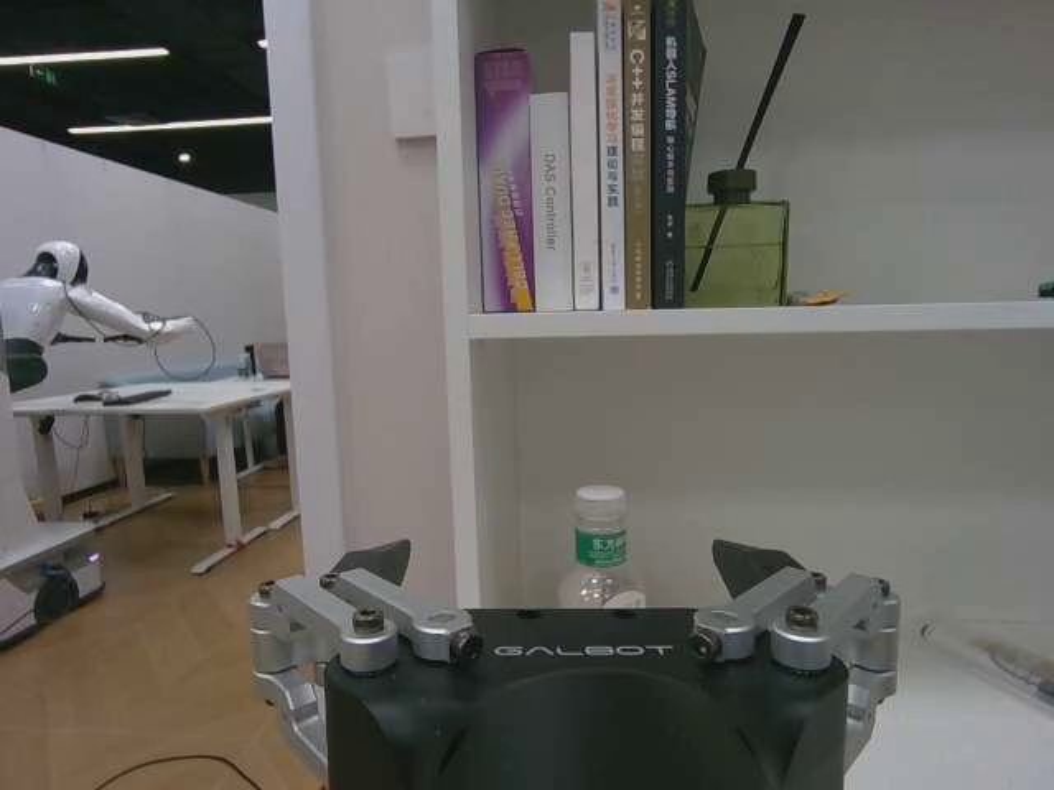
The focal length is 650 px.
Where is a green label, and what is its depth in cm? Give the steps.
Pixel: (598, 550)
Endpoints: (577, 548), (624, 548)
Apparent size = 624 - 577 = 47 px
Physical size ≈ 3.8 cm
Distance = focal length * physical size / apparent size = 650 * 3.8 / 47 = 52.6 cm
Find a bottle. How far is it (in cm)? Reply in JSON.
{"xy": [601, 583], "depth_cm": 50.4}
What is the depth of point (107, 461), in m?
4.107
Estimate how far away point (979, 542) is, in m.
0.685
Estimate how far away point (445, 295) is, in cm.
46.9
